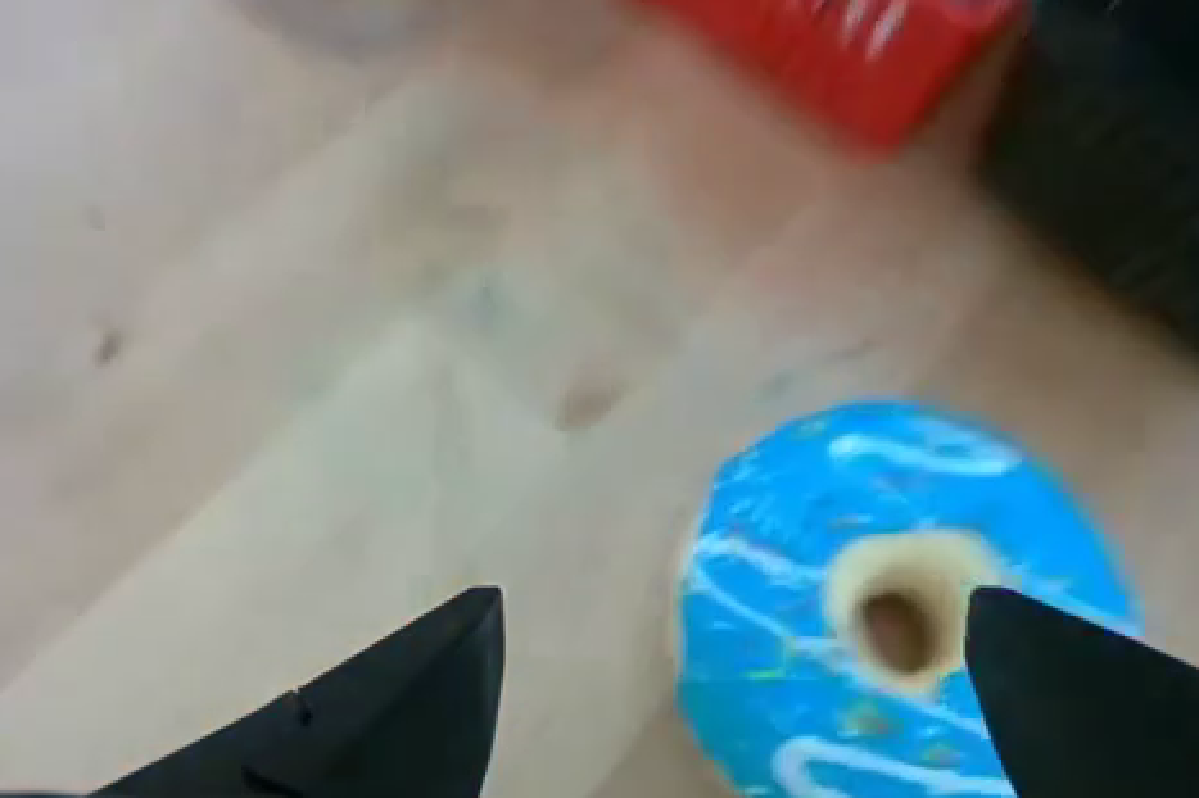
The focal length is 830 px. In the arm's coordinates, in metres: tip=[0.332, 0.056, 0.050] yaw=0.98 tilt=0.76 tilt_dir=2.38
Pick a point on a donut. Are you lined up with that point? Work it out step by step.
Donut: at (897, 629)
Where the gripper would land if lowered vertically: (692, 656)
Offset right in the picture ≈ 0.038 m
Offset up in the picture ≈ 0.006 m
Picture right, in the arm's axes = (cos(yaw), sin(yaw)) = (cos(0.98), sin(0.98)) = (0.557, 0.830)
Picture up, in the arm's axes = (-sin(yaw), cos(yaw)) = (-0.830, 0.557)
Move = offset right × picture right + offset up × picture up = 0.038 × (0.557, 0.830) + 0.006 × (-0.830, 0.557) = (0.016, 0.035) m
Target = tip + move = (0.332, 0.056) + (0.016, 0.035) = (0.348, 0.091) m
Distance to move = √(0.016² + 0.035²) = 0.038 m
Lined up (within 0.02 m)? 0.038 ≥ 0.02, so no
